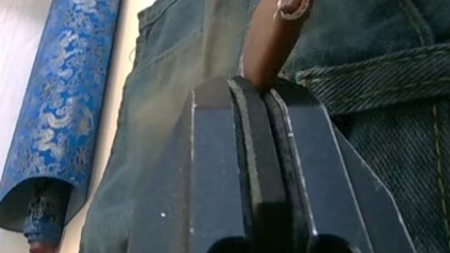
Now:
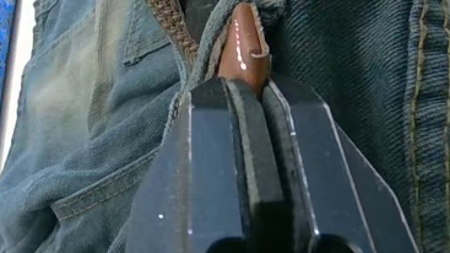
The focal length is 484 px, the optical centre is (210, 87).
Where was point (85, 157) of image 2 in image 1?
hidden
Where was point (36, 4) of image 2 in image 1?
[140, 15]
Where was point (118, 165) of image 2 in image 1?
hidden
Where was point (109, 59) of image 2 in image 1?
hidden
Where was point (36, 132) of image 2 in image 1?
[136, 147]
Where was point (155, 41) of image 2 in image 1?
hidden
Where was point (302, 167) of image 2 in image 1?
on the gripper
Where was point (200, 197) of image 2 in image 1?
on the gripper
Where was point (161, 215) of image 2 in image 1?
on the gripper
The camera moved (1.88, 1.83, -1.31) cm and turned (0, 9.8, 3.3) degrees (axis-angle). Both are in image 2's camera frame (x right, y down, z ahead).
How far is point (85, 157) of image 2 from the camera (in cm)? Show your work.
Match in image 1: hidden, so can't triangulate
Estimated depth ≈ 27.4 cm
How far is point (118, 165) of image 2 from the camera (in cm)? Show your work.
Match in image 1: hidden, so can't triangulate
Estimated depth ≈ 25.2 cm
